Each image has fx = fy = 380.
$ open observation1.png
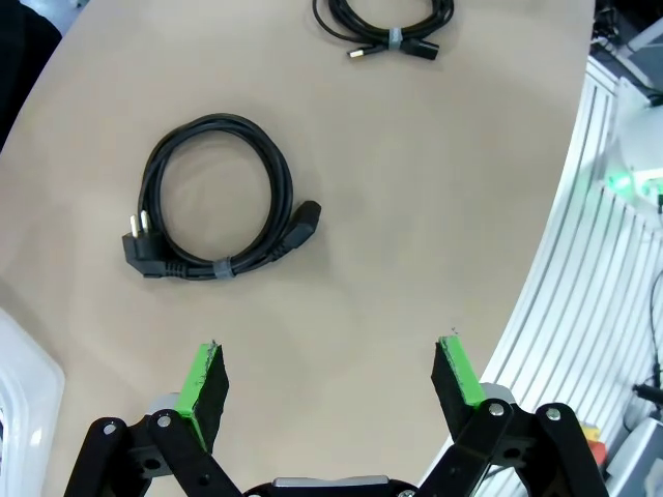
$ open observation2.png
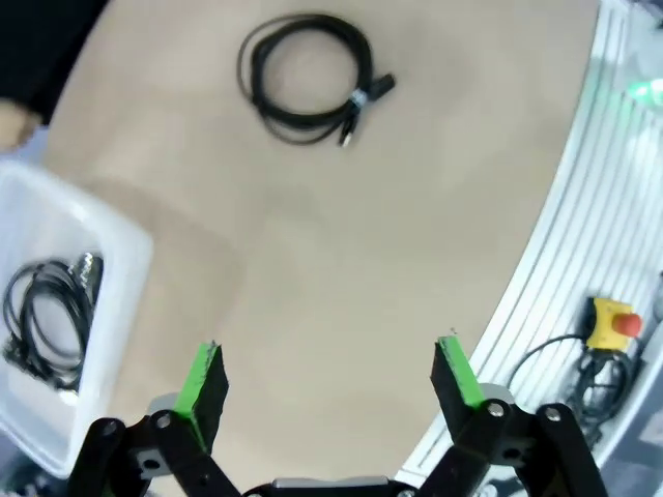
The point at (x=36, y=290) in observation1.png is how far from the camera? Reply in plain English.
Close to 12.4 inches.
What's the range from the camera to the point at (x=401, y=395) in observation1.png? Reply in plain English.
12.7 inches from the camera.
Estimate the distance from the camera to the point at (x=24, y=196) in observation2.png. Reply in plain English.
12.8 inches, roughly.
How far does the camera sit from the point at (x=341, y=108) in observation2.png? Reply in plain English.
Estimated at 13.9 inches.
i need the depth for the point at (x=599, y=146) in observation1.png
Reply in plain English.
The depth is 19.3 inches.
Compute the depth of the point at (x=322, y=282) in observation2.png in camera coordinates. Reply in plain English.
15.3 inches.
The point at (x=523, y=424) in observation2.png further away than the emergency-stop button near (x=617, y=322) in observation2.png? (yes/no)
no
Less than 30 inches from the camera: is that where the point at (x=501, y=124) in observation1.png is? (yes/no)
yes
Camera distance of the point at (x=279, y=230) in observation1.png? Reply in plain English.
It's roughly 12.2 inches from the lens.
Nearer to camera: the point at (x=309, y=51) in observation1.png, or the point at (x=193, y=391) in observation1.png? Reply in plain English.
Should be the point at (x=193, y=391) in observation1.png.
